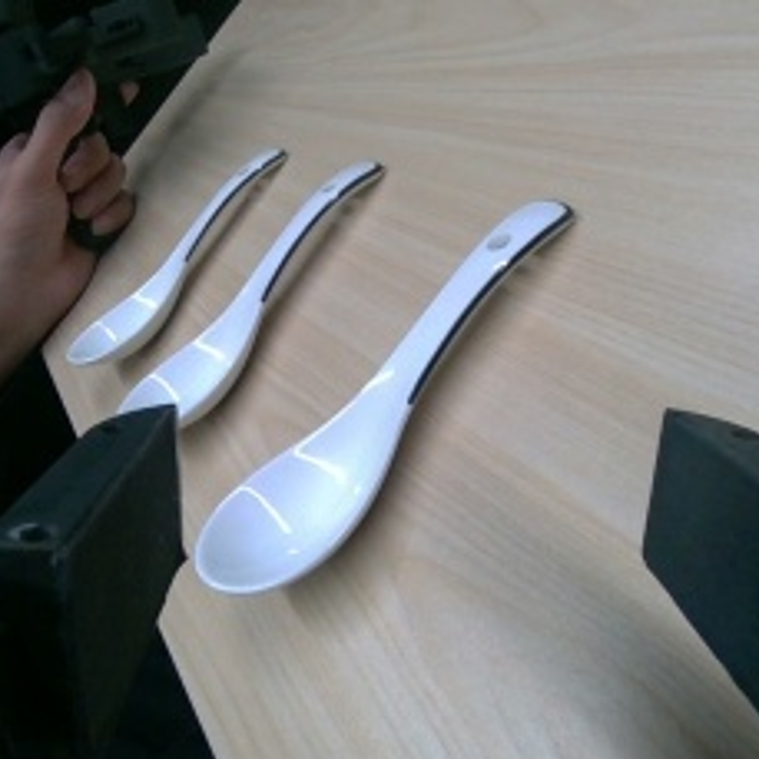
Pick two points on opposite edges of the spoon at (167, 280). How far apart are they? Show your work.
Real span ≈ 12.7 cm
Edges: (89, 362), (284, 158)
Span in the image = √((284 - 89)² + (362 - 158)²) = 282 px
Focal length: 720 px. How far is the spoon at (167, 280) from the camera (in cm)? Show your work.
Distance = focal length · real span / span in the image = 720 · 12.7 / 282 = 32.4 cm
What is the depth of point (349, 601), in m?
0.178
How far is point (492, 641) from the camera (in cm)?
14.8
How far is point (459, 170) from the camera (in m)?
0.236
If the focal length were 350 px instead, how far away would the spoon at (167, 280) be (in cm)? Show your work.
Distance = focal length · real span / span in the image = 350 · 12.7 / 282 = 15.8 cm
